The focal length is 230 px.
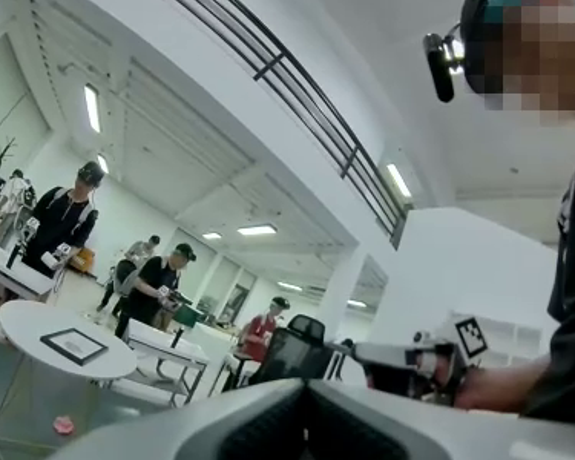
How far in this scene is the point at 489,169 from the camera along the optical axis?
4.056 meters

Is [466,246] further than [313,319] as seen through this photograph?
Yes

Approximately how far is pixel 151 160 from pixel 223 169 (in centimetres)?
198.3

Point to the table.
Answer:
[34,324]

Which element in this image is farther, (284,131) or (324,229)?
(324,229)

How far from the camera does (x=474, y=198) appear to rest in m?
4.869

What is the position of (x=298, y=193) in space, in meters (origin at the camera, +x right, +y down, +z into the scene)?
(0.117, -0.401, 2.566)

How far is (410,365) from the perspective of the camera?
0.740ft

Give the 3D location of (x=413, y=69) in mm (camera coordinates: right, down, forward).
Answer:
(1941, -2640, 3113)

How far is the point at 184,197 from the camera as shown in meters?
5.223

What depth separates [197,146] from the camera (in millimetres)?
3123

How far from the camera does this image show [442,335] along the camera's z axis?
0.251 metres

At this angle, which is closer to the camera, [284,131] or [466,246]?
[284,131]

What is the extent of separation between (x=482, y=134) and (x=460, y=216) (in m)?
2.063

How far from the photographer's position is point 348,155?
3.125 meters

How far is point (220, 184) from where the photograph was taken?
3.935 meters

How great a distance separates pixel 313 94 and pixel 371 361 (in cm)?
320.9

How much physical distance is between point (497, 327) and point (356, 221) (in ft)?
6.820
